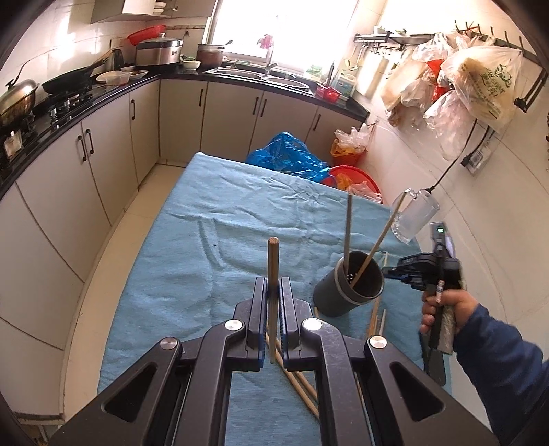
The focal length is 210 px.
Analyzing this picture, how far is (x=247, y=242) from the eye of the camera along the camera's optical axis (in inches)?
15.52

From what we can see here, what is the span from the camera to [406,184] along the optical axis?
2.649ft

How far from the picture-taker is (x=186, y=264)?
32.8 cm

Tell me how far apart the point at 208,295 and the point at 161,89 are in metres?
1.47

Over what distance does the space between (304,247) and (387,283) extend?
21.8 cm

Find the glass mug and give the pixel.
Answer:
[413, 220]

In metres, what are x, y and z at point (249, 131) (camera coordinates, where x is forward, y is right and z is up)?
(1.356, -0.161, 0.675)

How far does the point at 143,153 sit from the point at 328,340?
1.58 metres

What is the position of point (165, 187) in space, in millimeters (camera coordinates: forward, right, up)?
(1399, -799, 306)

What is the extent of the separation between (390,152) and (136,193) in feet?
5.40

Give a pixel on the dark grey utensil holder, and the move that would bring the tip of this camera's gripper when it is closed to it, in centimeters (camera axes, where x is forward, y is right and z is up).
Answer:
(347, 292), offset (14.6, 10.5, -5.5)

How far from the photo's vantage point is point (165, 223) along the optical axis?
0.36 metres

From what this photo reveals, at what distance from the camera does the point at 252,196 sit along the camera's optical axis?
0.48m

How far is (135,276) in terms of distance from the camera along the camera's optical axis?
0.28 meters

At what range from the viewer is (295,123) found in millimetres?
1300

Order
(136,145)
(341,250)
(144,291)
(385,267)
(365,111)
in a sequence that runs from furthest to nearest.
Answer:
(365,111) > (136,145) > (341,250) > (385,267) > (144,291)

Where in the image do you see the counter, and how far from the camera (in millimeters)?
[150,76], 885 millimeters

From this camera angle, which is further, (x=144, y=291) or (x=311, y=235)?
(x=311, y=235)

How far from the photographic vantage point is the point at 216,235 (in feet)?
1.26

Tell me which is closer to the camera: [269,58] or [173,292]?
[173,292]

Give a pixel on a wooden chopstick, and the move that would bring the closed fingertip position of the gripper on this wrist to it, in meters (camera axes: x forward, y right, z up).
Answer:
(273, 261), offset (-0.019, 0.001, 0.018)
